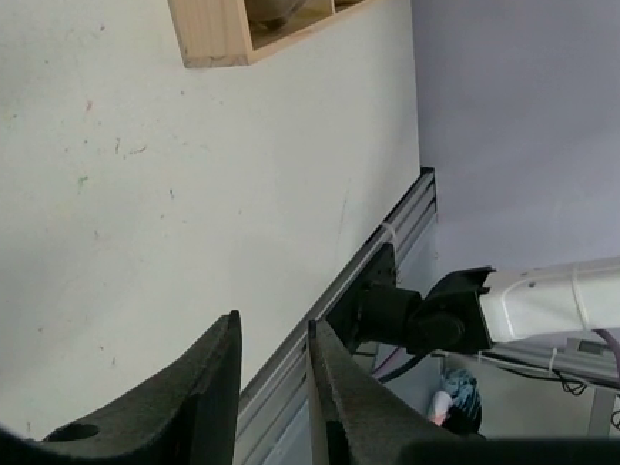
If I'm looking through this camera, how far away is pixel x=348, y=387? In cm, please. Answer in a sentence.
Pixel x=348, y=387 sits 9.5 centimeters from the camera.
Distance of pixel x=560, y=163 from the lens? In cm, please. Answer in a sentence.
The depth of pixel x=560, y=163 is 73.6 centimeters.
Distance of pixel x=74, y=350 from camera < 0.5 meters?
yes
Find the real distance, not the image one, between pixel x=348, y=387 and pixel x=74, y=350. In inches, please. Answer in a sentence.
Between pixel x=348, y=387 and pixel x=74, y=350, the distance is 9.6 inches.
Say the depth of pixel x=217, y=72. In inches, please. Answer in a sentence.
Pixel x=217, y=72 sits 14.9 inches from the camera.
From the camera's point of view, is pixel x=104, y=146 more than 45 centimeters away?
no
